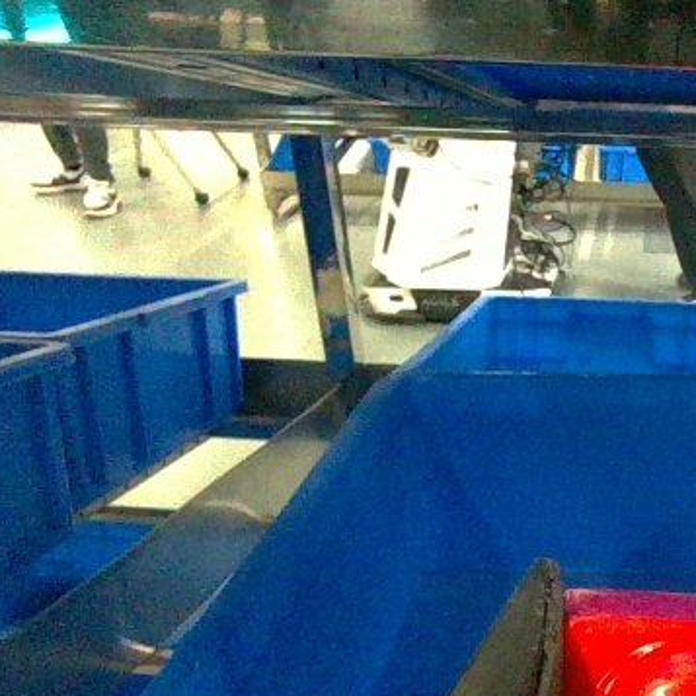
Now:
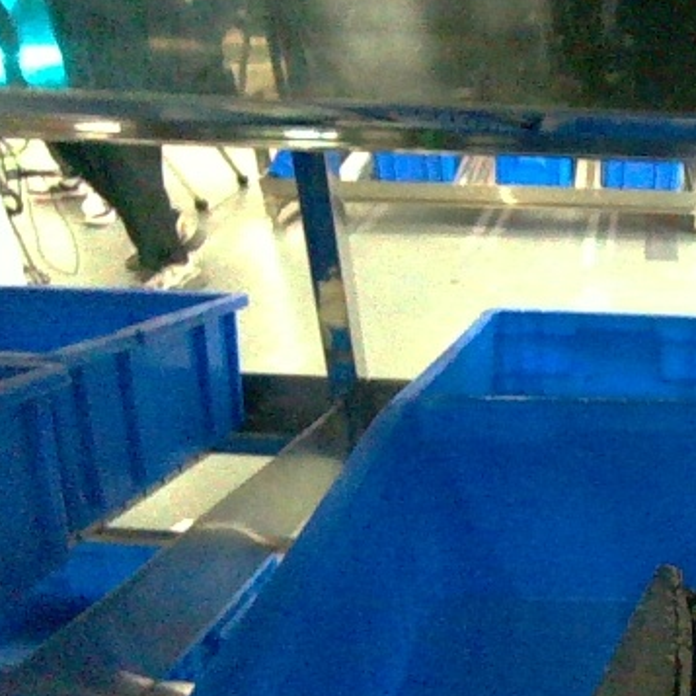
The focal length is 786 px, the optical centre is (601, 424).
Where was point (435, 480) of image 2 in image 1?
[427, 454]
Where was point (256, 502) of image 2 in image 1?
[253, 481]
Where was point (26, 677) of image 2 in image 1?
[25, 644]
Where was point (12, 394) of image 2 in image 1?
[18, 370]
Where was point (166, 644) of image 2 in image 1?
[165, 614]
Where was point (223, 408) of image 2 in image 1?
[222, 392]
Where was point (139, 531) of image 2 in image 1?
[139, 509]
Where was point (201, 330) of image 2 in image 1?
[202, 314]
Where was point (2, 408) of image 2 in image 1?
[8, 384]
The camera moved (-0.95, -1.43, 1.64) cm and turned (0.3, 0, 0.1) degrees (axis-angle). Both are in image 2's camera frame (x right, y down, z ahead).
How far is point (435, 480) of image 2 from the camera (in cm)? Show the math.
In image 1: (427, 454)
Lens distortion: small
Corrected for the turn = (427, 454) rotated by (-0.3, 0, -0.1) degrees = (427, 458)
Shift in y = 458 − 480 = -22 px
Pixels from centre = 458 − 424 = 34 px
Depth = (focal length × move down − pixels from centre × move ahead) / shift = (786 × (-1.43) − 34 × 1.64) / (-22) = (-1123.98 − 55.76) / (-22) = -1179.74 / (-22) = 53.6 cm
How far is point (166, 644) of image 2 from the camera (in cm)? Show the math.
In image 1: (165, 614)
Lens distortion: small
Corrected for the turn = (165, 614) rotated by (-0.3, 0, -0.1) degrees = (165, 619)
Shift in y = 619 − 644 = -25 px
Pixels from centre = 619 − 424 = 195 px
Depth = (focal length × move down − pixels from centre × move ahead) / shift = (786 × (-1.43) − 195 × 1.64) / (-25) = (-1123.98 − 319.8) / (-25) = -1443.78 / (-25) = 57.8 cm
